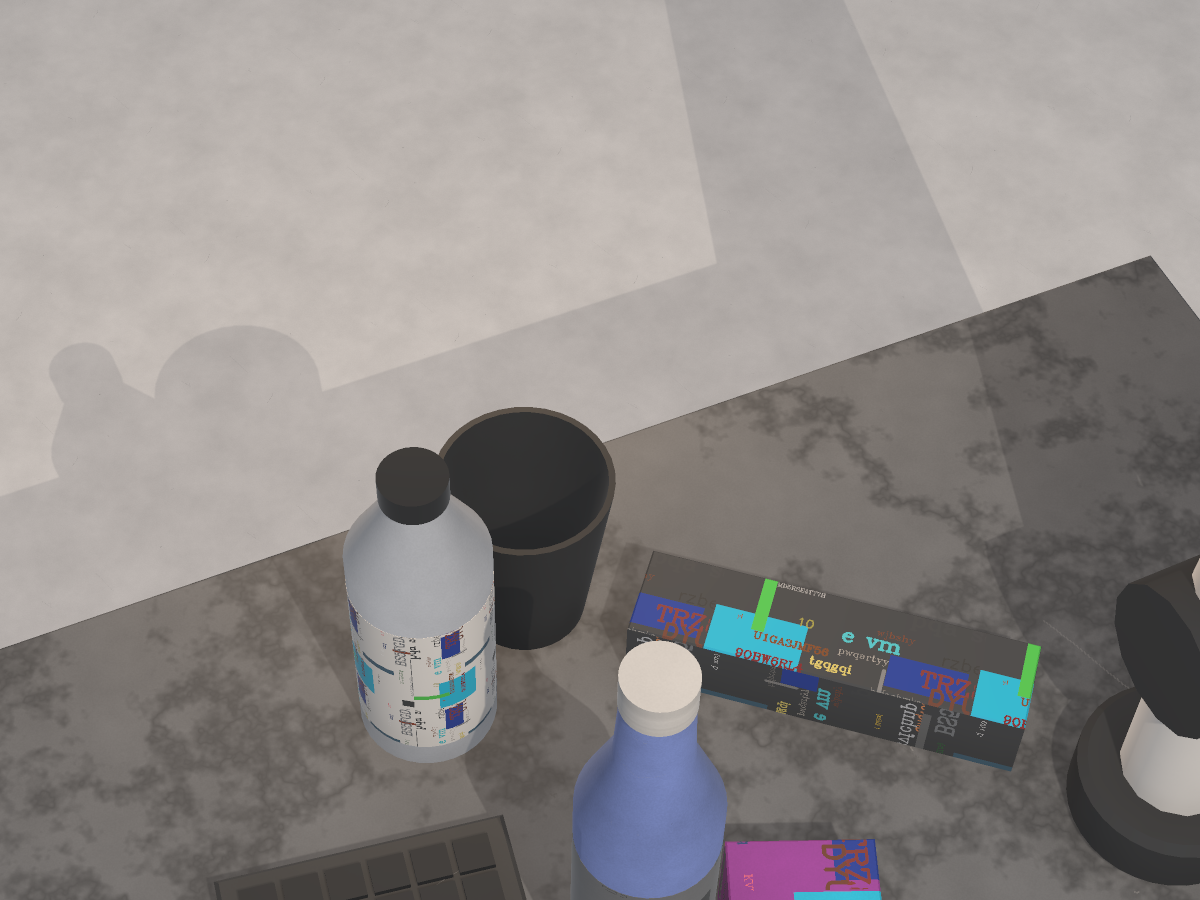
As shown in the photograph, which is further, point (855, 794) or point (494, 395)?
point (494, 395)

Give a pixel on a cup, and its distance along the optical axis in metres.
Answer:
(535, 506), 1.124 metres

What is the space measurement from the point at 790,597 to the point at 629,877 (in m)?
0.223

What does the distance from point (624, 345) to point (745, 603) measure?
0.945m

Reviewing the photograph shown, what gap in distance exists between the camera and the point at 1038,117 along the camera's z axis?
219.2 centimetres

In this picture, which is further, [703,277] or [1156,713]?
[703,277]

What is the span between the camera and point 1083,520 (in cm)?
116.9

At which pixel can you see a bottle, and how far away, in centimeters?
[650, 790], 87.5 centimeters

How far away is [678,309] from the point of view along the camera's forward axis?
80.44 inches

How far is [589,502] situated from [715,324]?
0.954 metres

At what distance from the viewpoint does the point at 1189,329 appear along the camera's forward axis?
124.5cm

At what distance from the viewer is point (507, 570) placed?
104.6 centimetres

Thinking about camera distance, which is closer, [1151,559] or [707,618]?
[707,618]

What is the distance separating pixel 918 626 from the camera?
3.550 ft

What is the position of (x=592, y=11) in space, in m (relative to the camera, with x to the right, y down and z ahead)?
(-0.007, -0.421, 2.265)

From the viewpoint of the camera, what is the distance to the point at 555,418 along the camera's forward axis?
42.45 inches

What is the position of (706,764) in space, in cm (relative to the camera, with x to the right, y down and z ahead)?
(4.0, 11.9, 89.5)

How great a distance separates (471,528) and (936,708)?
0.763 ft

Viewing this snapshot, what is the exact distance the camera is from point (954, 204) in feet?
6.968
